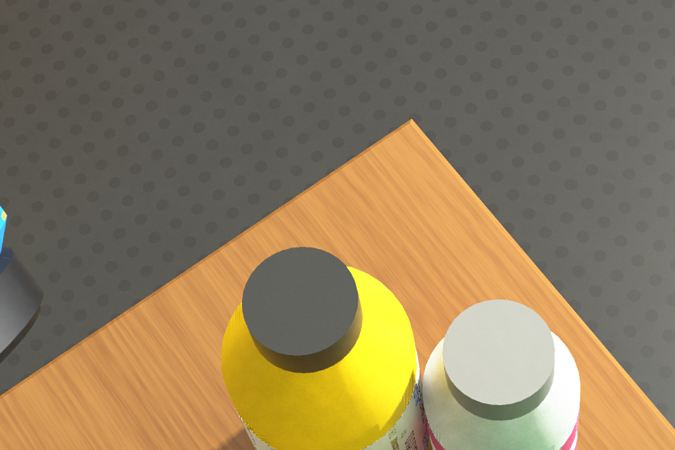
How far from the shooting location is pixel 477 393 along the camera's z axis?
449mm

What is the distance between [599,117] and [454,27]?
148 millimetres

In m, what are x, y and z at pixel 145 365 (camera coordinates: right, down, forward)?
(-0.063, 0.046, 0.563)

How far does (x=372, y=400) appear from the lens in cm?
45.3

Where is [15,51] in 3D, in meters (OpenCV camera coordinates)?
(-0.278, -0.150, 1.472)

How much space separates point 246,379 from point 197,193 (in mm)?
947

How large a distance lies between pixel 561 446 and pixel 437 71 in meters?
0.960

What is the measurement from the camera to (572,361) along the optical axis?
1.569ft

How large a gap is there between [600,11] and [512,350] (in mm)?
1012

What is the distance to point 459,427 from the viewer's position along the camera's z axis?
467 millimetres

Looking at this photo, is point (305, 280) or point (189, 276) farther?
point (189, 276)

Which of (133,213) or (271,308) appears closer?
(271,308)

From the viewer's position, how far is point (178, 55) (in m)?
1.453

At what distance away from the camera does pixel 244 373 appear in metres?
0.455

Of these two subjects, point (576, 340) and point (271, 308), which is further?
point (576, 340)

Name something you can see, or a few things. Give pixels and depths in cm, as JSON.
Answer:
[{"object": "bottle", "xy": [501, 383], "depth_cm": 44.9}]

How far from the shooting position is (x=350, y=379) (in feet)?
1.463

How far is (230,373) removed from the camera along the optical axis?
0.463 m
